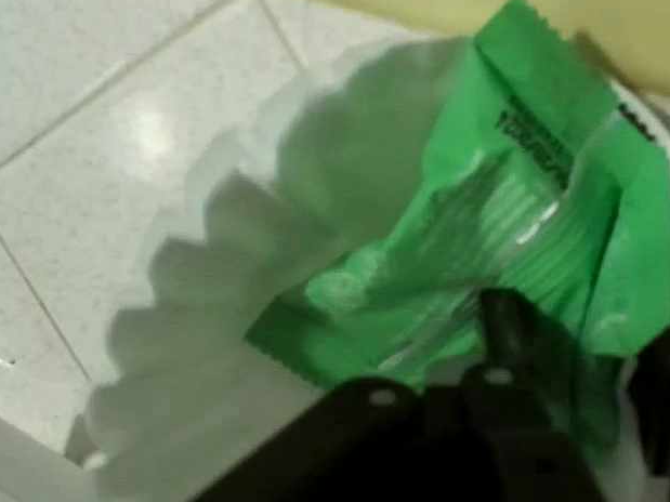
### Where in the image can you see the wrapper?
(521, 185)

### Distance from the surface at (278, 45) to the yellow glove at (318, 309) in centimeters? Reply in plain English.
I can't see the yellow glove here.

